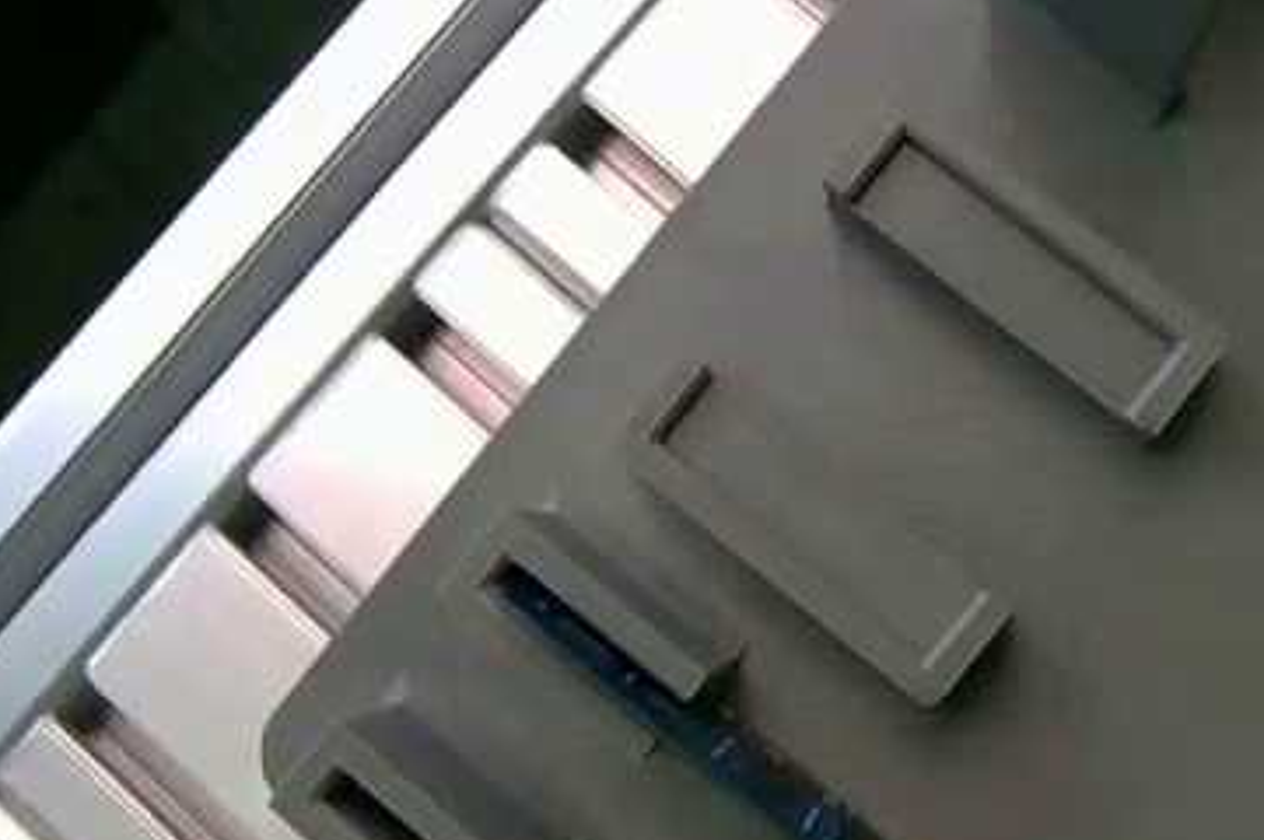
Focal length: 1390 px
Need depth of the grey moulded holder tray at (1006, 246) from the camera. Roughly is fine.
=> 8 in
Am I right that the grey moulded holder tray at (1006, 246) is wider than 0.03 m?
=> No
